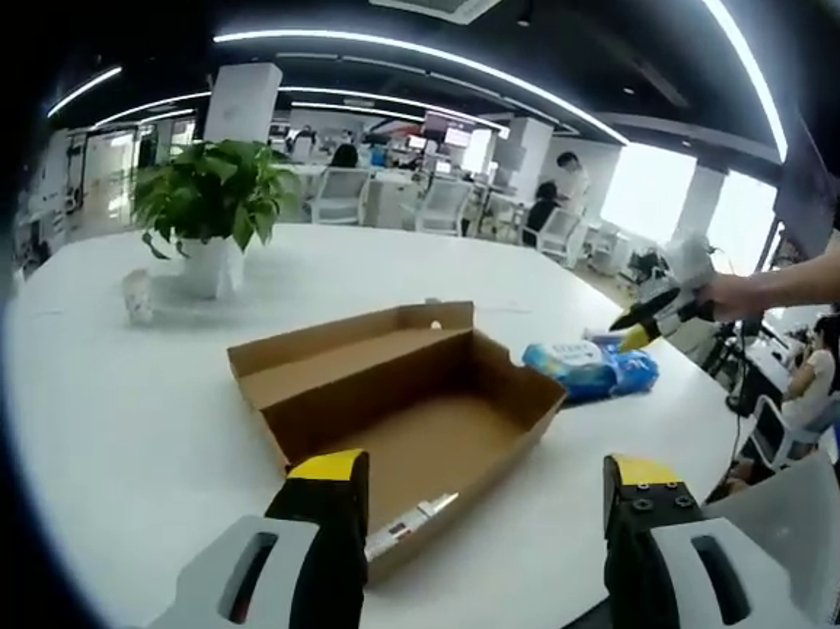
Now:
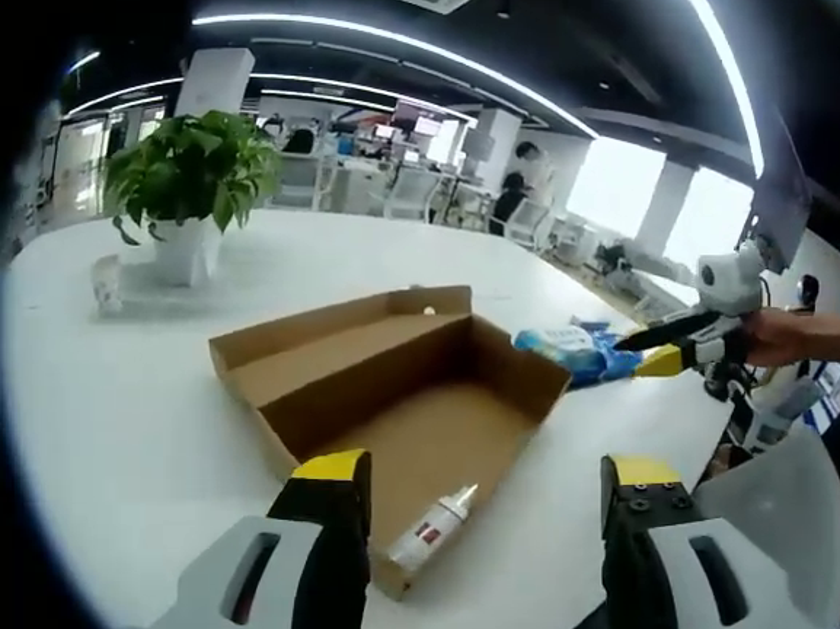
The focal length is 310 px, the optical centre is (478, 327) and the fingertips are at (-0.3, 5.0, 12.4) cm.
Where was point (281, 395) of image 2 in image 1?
[283, 401]
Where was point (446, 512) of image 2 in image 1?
[422, 515]
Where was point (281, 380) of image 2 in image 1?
[286, 388]
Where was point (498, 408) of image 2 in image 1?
[494, 419]
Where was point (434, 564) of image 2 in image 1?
[411, 560]
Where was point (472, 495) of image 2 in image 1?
[452, 502]
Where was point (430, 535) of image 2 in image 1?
[404, 534]
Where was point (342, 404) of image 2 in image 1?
[343, 410]
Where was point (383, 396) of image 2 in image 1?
[384, 405]
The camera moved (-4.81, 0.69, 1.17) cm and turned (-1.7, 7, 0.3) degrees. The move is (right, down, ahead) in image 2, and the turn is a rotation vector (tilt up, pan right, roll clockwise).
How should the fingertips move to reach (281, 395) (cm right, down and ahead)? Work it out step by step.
Same point in image 1: (283, 401)
Lens distortion: too large to triangulate
Depth ≈ 18.9 cm
Right of the camera ≈ -14.4 cm
Down from the camera ≈ 4.9 cm
From the fingertips = (right, down, depth) - fingertips = (-14.4, 4.9, 18.9) - (-0.3, 5.0, 12.4) = (-14.1, -0.1, 6.5) cm
Between the fingers? no
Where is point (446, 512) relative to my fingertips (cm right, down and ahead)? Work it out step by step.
Same point in image 1: (422, 515)
Lens distortion: large, but it mostly cancels out here
With the camera's turn undone = (422, 515) rotated by (1.7, -7, -0.3) degrees = (384, 508)
Parallax in x = 384 - 446 = -62 px
Pixels from centre = 384 - 478 = -94 px
Depth = (focal length * move right - pixels from centre * move ahead) / parallax = (310 * (-4.81) - (-94) * 1.17) / (-62) = (-1491.1 - (-109.98)) / (-62) = -1381.12 / (-62) = 22.3 cm
Right of the camera ≈ -2.7 cm
Down from the camera ≈ 15.3 cm
From the fingertips = (right, down, depth) - fingertips = (-2.7, 15.3, 22.3) - (-0.3, 5.0, 12.4) = (-2.4, 10.3, 9.9) cm
Between the fingers? no
